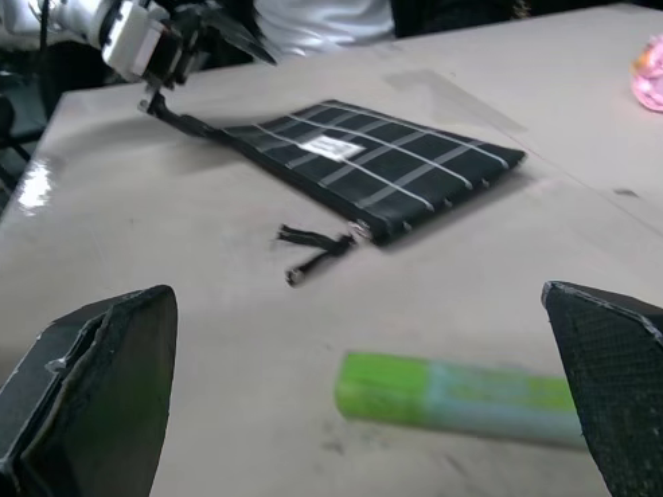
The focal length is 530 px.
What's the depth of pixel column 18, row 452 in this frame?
~5.3 cm
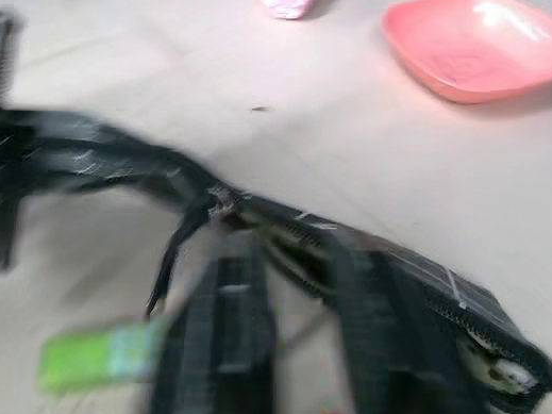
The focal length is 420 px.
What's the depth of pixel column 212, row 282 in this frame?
~7.6 cm
